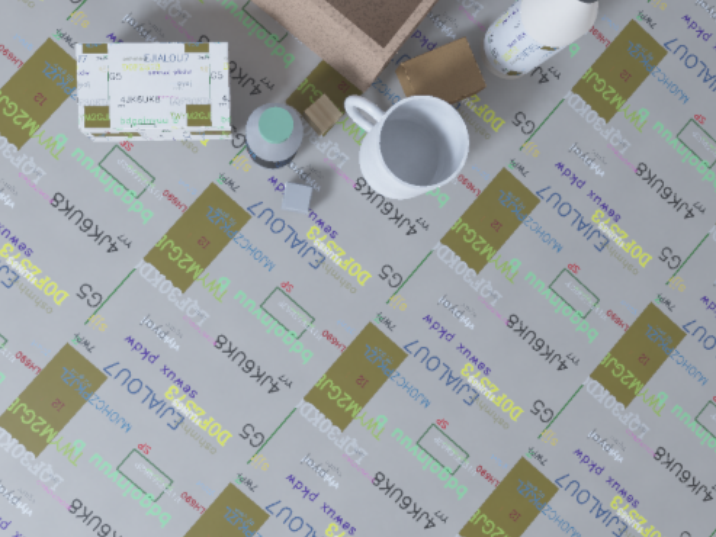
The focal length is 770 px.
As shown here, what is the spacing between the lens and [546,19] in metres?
0.65

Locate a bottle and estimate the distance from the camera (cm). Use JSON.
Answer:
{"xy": [545, 19], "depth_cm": 65.2}

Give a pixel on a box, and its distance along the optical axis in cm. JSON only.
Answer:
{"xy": [442, 73], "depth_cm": 75.7}

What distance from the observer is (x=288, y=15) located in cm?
72.5

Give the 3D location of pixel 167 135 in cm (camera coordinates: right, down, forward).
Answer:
(-18.3, -12.8, 72.4)

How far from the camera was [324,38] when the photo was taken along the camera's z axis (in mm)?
713

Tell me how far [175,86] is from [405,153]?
24.1 cm

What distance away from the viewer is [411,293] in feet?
2.59

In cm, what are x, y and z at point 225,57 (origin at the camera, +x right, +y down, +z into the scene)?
(-12.1, -19.3, 69.1)

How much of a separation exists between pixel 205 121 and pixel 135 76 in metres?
0.07

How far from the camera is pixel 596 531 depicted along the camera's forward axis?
0.82 m

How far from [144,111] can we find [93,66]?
0.06m

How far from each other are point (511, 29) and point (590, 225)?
0.23 m

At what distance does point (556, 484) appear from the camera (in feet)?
2.66

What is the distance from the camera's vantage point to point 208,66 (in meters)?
0.69

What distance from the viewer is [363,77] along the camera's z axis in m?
0.74
